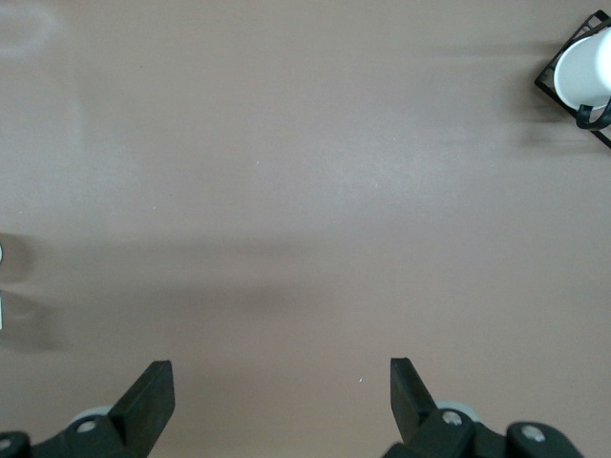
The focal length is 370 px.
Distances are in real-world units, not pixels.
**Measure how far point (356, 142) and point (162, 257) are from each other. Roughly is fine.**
37 centimeters.

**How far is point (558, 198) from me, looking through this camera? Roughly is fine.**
58 centimeters.

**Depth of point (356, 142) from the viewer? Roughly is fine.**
58 centimeters.

